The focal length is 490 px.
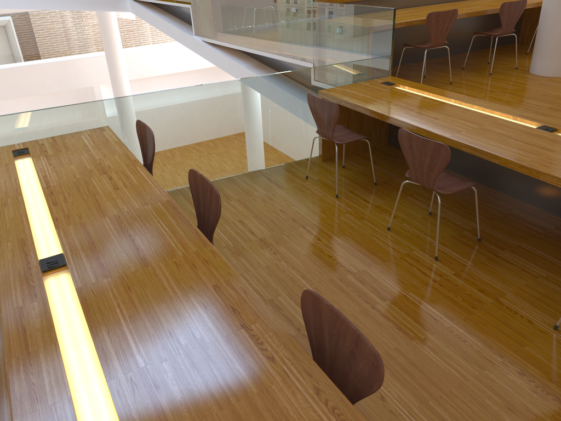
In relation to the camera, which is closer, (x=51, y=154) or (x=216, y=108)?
(x=51, y=154)

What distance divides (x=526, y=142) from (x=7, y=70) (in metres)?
12.9

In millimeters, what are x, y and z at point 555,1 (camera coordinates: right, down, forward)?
(2590, -1966, 4570)

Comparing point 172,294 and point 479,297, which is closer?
point 172,294

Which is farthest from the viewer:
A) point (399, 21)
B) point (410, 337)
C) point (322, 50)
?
point (322, 50)

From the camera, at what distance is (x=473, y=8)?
5076mm

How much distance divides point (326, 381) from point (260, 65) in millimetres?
5487

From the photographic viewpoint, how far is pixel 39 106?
521 inches

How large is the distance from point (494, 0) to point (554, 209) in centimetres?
348

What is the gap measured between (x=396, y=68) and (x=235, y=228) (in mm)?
3224

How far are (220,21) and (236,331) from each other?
18.8 ft

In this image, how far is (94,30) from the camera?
42.7 ft

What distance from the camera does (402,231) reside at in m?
3.10

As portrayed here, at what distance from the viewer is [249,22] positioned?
5.85 meters

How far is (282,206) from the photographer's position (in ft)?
11.4

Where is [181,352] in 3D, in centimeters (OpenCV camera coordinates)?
(-29, 41, 142)

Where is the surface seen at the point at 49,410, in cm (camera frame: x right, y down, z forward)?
(-60, 52, 125)

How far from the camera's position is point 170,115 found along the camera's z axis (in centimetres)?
354

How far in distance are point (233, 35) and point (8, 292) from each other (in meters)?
5.22

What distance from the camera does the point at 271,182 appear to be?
3.84 metres

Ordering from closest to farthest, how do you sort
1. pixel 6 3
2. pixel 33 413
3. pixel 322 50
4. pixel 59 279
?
pixel 33 413, pixel 59 279, pixel 322 50, pixel 6 3

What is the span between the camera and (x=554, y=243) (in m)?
2.90
